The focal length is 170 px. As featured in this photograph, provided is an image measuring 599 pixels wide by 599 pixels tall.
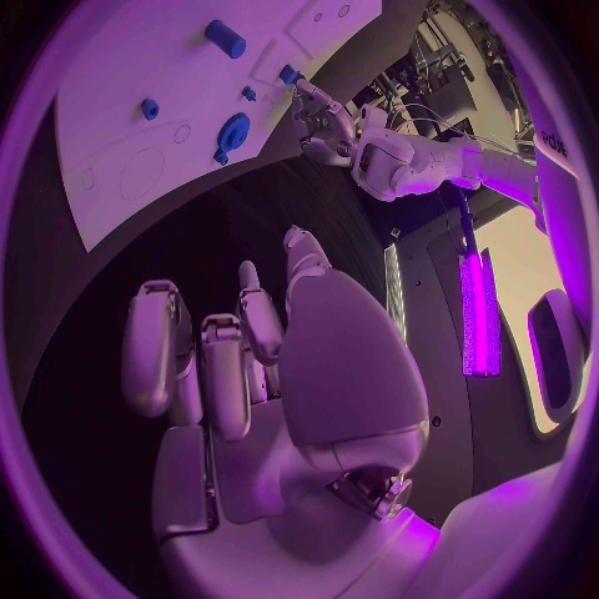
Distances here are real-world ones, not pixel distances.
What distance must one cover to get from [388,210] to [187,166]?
2.866m

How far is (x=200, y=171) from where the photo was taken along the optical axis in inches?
9.30

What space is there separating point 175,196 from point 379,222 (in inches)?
112.40

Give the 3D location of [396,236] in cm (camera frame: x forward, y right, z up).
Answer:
(243.9, 168.9, 84.8)

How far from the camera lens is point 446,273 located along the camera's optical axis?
57.95 inches

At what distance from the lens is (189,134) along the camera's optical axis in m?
0.150

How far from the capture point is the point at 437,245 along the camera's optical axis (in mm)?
1776

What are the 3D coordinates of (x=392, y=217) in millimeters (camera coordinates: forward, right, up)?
(2338, 1578, 1066)

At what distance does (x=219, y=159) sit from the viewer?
237 mm

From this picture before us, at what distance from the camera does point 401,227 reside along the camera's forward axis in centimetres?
234.9

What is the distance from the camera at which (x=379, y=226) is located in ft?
8.082

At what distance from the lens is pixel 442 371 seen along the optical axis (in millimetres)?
1046

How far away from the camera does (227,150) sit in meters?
0.230

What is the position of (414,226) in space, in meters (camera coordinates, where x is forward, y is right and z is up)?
(2.255, 1.970, 0.967)
